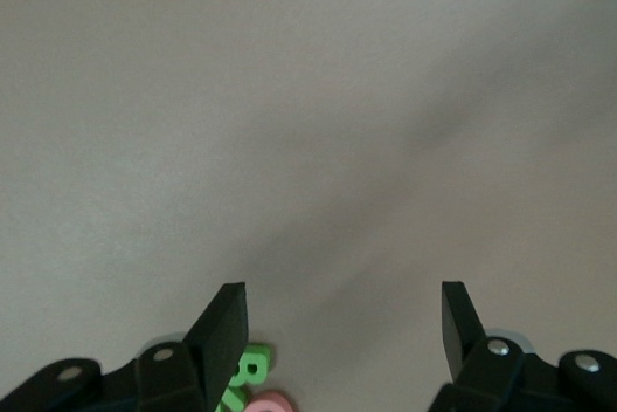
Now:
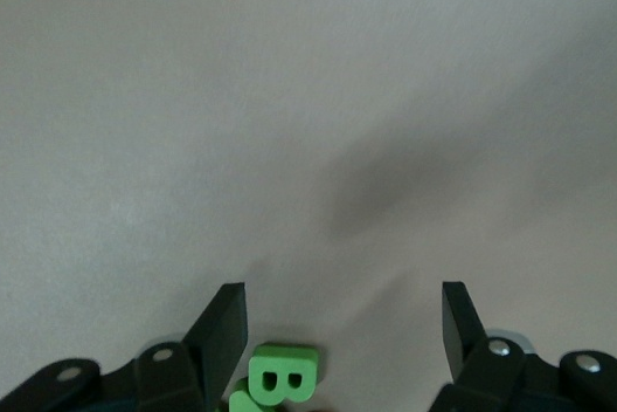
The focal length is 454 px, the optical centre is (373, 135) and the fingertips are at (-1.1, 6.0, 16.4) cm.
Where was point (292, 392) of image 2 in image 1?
[251, 377]
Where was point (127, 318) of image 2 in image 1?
[130, 316]
